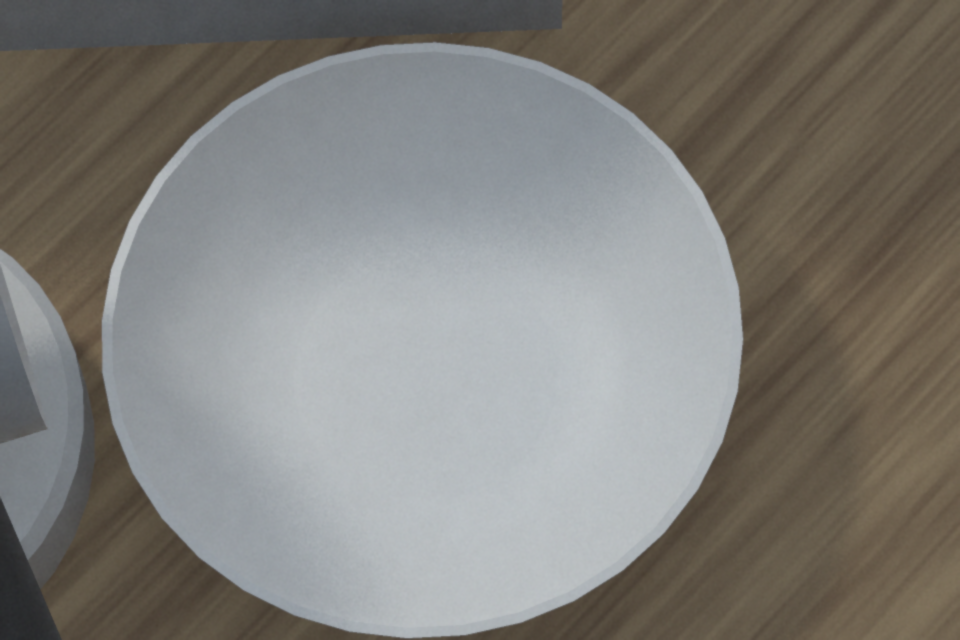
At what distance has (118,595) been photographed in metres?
1.02

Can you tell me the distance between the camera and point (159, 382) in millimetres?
1017

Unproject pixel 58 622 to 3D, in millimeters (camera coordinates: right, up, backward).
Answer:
(-124, -89, -1014)

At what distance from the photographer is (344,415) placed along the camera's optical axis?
1.03 m

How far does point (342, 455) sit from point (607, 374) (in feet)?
0.27

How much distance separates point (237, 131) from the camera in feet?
3.39

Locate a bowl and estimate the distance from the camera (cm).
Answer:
[421, 340], 104.1 cm

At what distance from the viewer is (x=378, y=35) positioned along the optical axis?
42.70 inches

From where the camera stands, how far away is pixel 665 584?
3.331 feet

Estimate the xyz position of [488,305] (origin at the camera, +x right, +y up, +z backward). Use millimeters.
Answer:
(3, 4, -1045)

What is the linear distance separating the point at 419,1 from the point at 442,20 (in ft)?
0.05

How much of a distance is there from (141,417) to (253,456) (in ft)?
0.13

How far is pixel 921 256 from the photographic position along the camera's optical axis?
3.456 ft

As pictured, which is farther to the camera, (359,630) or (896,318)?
(896,318)

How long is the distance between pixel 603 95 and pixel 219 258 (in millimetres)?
125

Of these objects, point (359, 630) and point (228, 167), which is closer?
point (359, 630)

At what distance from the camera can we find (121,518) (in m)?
1.03
